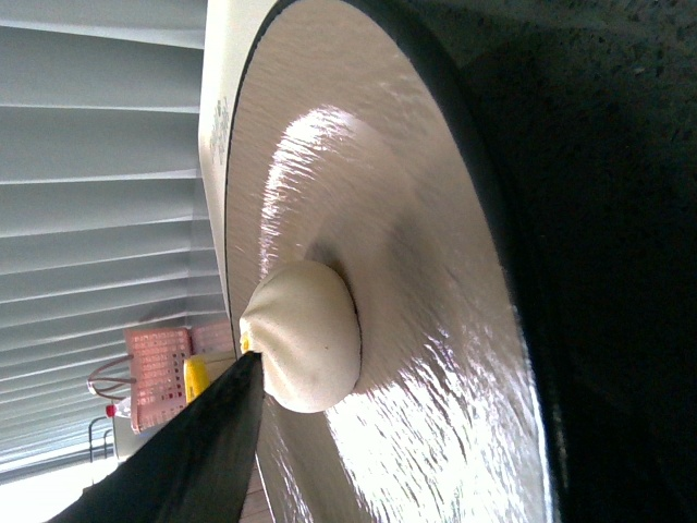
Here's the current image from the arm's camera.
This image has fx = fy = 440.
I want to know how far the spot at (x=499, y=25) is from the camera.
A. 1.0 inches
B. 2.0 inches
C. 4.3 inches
C.
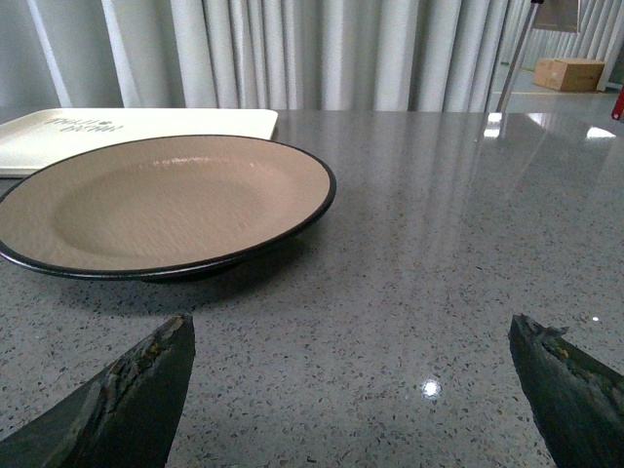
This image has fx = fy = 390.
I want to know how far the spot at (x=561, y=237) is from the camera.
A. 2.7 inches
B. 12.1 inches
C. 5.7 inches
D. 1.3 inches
B.
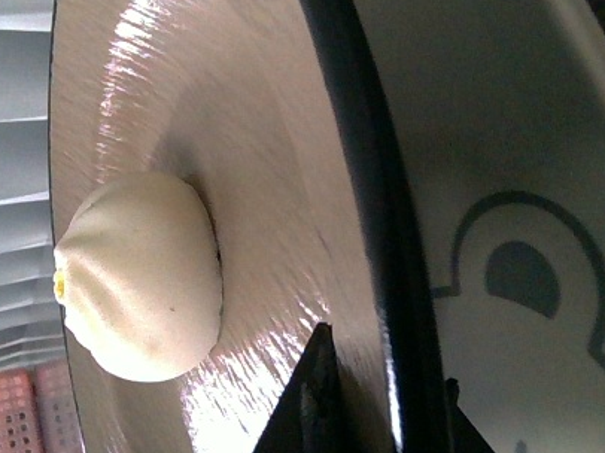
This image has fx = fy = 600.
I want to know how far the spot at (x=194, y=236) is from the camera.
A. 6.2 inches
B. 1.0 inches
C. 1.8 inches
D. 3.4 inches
A.
